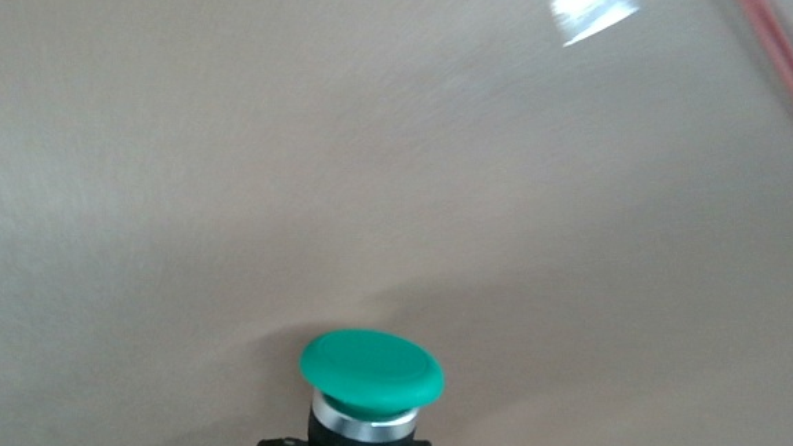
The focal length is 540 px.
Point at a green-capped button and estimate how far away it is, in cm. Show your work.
Pixel: (379, 373)
Endpoints: (303, 373), (441, 373)
Apparent span = 441 - 303 = 138 px
True span: about 3.8 cm
Distance = focal length * true span / apparent span = 540 * 3.8 / 138 = 14.9 cm
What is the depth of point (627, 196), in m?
0.20
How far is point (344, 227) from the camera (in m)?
0.18
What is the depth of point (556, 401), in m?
0.21
